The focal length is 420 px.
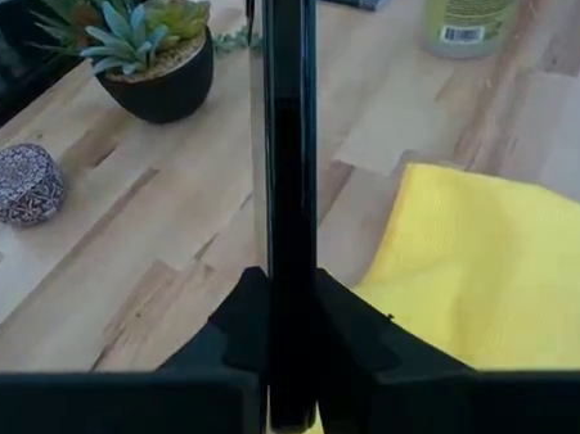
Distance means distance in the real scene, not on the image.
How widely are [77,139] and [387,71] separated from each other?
0.300 m

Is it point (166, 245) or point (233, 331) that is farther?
point (166, 245)

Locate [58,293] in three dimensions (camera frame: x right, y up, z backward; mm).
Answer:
(-166, -55, -284)

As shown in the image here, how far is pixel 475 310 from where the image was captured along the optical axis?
0.830 feet

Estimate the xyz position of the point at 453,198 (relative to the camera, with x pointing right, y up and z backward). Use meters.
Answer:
(0.113, 0.013, -0.302)

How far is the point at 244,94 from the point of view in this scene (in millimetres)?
399

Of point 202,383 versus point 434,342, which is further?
point 434,342

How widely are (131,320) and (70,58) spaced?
1.082 ft

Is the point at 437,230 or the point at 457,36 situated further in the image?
the point at 457,36

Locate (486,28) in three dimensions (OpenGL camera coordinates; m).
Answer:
(0.170, 0.164, -0.377)

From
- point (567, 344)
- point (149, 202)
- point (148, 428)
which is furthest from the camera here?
point (149, 202)

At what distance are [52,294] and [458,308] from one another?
271 mm

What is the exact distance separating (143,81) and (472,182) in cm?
25.8

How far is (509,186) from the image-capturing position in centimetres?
29.8

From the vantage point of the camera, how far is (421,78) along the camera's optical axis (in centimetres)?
39.0

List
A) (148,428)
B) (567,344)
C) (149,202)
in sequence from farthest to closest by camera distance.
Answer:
(149,202) > (567,344) > (148,428)

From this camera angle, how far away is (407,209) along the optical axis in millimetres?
299

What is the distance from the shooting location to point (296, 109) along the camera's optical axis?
0.266ft

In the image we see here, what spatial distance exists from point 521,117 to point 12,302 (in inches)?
16.43

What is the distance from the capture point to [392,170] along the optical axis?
0.328 metres

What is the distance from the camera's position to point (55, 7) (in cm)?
29.9

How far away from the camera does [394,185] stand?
318mm

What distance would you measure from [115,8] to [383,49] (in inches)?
9.94
